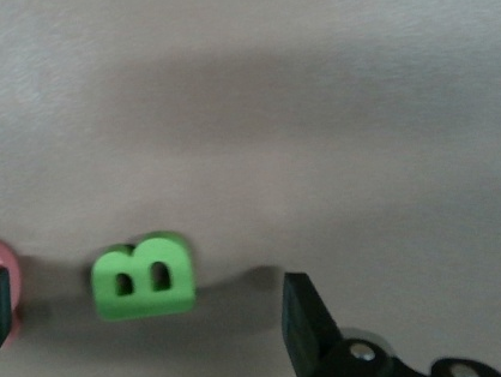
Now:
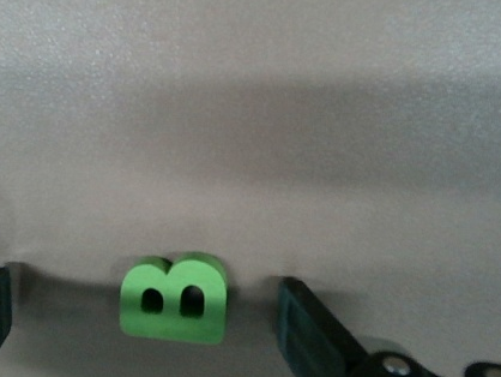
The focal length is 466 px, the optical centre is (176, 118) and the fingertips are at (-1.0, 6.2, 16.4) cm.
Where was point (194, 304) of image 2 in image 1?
[162, 278]
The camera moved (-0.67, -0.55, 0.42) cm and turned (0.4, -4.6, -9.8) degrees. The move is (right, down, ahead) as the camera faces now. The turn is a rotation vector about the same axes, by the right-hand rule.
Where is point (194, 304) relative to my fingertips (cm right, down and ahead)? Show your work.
Match in image 1: (162, 278)
Lens distortion: small
With the camera's turn undone = (162, 278) rotated by (-0.4, 4.6, 9.8) degrees = (172, 280)
Shift in y = 280 - 304 = -24 px
Pixels from centre = 280 - 118 = 162 px
Depth = (focal length * move down - pixels from centre * move ahead) / shift = (466 * (-0.55) - 162 * 0.42) / (-24) = (-256.3 - 68.04) / (-24) = -324.34 / (-24) = 13.5 cm
Right of the camera = (x - centre x) * depth / focal length = (194 - 176) * 13.5 / 466 = 0.5 cm
Down from the camera = (y - centre y) * depth / focal length = (304 - 118) * 13.5 / 466 = 5.4 cm
From the fingertips = (right, down, depth) - fingertips = (0.5, 5.4, 13.5) - (-1.0, 6.2, 16.4) = (1.5, -0.8, -2.9) cm
Between the fingers? maybe
